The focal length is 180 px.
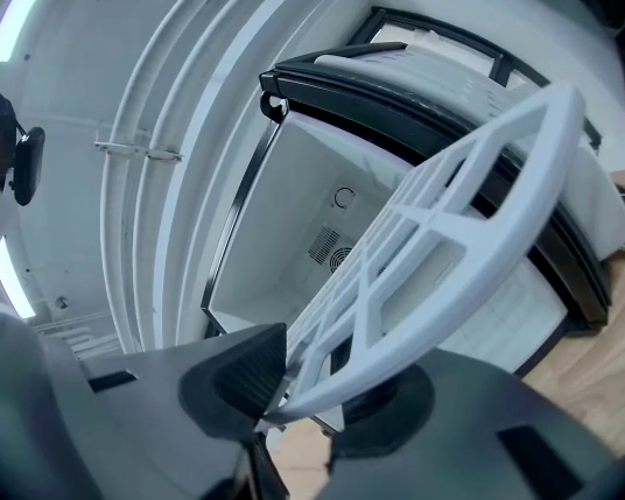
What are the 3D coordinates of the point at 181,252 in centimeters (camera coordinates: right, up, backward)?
(-93.0, -2.5, -107.7)

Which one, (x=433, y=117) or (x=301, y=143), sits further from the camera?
(x=301, y=143)

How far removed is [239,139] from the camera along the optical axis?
2.437 ft

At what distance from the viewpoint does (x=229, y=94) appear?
26.30 inches

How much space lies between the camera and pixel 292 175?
0.826 ft

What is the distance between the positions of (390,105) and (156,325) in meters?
2.03

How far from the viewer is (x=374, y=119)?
4.70 inches

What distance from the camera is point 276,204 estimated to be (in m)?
0.27

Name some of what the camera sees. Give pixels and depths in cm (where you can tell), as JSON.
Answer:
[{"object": "shelf", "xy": [448, 216]}, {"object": "dark-framed fridge door", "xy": [423, 103], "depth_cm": 9.1}]

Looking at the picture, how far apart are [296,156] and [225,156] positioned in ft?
2.65

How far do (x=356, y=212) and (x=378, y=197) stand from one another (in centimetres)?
5.6

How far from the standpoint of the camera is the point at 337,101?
0.413ft

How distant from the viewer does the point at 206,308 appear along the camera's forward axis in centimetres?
31.7

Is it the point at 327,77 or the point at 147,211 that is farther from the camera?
the point at 147,211

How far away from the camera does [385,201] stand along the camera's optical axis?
0.34 meters

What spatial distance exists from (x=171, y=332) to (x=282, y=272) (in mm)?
1883

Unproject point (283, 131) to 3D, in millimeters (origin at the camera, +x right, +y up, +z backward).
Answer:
(-35, 147, -190)

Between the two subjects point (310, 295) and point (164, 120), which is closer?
point (310, 295)
